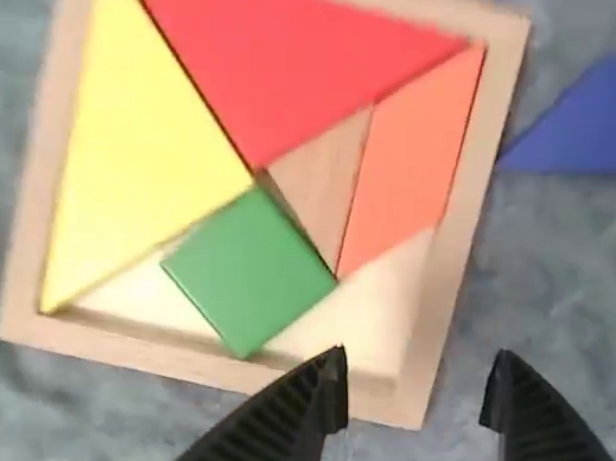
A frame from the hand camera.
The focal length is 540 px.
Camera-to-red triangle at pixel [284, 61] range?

14.5 cm

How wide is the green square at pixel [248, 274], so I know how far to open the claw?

3.7 cm

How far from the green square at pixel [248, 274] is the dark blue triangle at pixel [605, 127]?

10.7 cm

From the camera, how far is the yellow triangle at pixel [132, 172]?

14.7 cm

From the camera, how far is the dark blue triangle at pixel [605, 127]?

14.9 cm

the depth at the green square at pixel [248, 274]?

15.3 cm

